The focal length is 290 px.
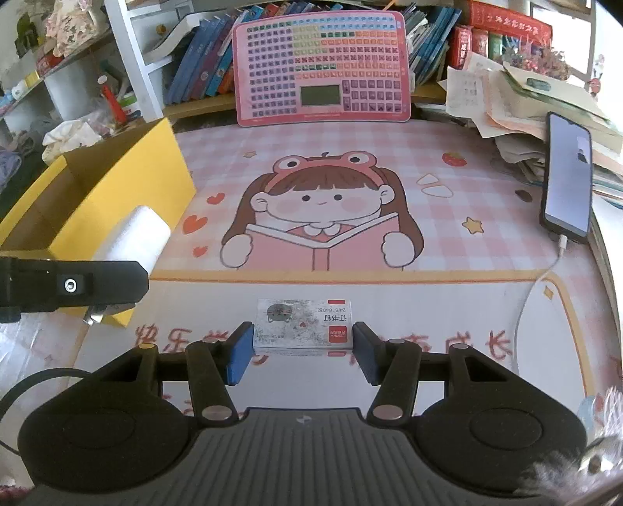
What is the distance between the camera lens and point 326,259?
0.274 meters

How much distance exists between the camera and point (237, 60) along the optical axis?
0.443m

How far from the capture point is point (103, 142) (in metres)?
0.319

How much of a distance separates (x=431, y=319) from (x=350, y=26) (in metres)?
0.485

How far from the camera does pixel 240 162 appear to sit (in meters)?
0.417

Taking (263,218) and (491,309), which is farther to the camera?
(263,218)

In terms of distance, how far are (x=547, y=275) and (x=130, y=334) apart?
425 mm

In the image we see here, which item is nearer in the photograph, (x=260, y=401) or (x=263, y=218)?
(x=260, y=401)

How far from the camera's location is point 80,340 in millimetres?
244

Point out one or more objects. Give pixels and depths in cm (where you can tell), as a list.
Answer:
- phone [568, 179]
- cartoon desk mat [319, 202]: 32.9 cm
- pink keyboard toy [322, 64]: 42.6 cm
- box [129, 182]: 24.7 cm

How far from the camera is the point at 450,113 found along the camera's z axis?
321 millimetres

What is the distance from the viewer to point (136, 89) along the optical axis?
0.475 m

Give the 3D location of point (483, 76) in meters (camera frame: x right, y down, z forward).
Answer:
(0.320, -0.319, 0.358)

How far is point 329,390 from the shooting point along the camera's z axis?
0.637ft

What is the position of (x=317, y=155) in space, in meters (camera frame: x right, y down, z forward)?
(0.023, -0.148, 0.400)

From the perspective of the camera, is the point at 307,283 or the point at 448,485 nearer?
the point at 448,485

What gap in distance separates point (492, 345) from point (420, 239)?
0.415 ft

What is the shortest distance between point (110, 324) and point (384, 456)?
0.300 metres
